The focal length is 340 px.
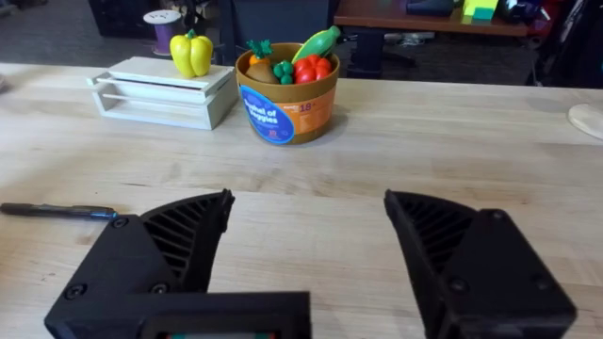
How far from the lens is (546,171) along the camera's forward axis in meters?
0.447

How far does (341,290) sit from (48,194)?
355mm

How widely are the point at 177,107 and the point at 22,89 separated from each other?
12.27 inches

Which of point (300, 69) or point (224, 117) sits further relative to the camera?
point (224, 117)

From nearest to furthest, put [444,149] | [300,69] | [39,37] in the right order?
[300,69] → [444,149] → [39,37]

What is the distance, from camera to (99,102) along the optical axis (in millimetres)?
519

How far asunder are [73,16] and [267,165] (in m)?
3.782

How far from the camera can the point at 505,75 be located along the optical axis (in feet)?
7.730

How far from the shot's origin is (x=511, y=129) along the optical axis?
0.521 meters

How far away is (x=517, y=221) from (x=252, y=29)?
37.75 inches

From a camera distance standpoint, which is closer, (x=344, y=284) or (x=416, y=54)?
(x=344, y=284)

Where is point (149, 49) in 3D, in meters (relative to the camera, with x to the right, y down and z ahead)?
(-1.193, -0.882, 2.631)

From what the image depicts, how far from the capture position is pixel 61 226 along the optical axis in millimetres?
368

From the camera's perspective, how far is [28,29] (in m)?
2.971

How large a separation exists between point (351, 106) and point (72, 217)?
41.4 cm

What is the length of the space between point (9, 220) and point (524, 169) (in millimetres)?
614

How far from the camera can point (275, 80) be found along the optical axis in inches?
17.18

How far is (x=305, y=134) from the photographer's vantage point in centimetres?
47.6

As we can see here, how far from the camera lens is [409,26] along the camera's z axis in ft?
4.537

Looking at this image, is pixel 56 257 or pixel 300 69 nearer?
pixel 56 257

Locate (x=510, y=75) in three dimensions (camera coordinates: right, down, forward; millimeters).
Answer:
(1402, -610, 2358)

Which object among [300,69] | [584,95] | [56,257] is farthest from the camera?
[584,95]

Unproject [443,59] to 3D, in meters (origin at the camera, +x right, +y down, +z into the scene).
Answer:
(1.016, -0.775, 2.540)
